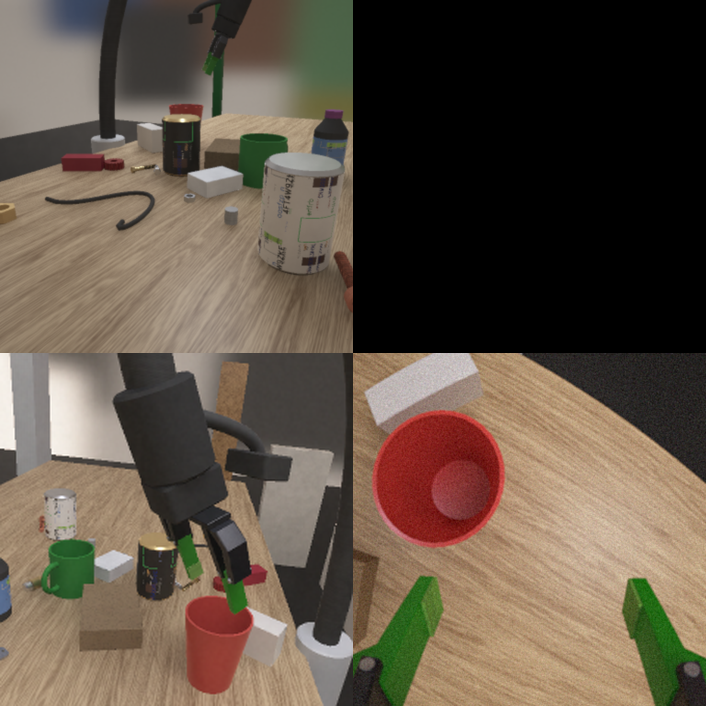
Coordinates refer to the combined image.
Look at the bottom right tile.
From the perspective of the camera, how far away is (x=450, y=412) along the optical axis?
19.1 centimetres

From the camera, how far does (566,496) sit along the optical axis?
303 millimetres

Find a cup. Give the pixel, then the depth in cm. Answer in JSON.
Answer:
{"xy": [438, 479], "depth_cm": 29.1}

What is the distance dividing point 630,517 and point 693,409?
3.618ft

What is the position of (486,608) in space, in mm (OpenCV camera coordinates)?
(-44, 79, 303)

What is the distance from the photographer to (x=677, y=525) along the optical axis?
0.311 metres

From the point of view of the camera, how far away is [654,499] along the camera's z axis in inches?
12.12

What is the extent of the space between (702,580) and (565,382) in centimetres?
26.6

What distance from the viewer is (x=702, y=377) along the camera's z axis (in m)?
1.106

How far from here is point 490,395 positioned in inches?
11.57

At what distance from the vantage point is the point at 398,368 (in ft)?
0.940

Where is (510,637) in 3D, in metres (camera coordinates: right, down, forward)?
(-0.020, 0.110, 0.306)

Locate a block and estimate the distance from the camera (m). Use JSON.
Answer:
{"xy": [426, 387], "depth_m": 0.234}

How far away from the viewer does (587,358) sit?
1.078 m
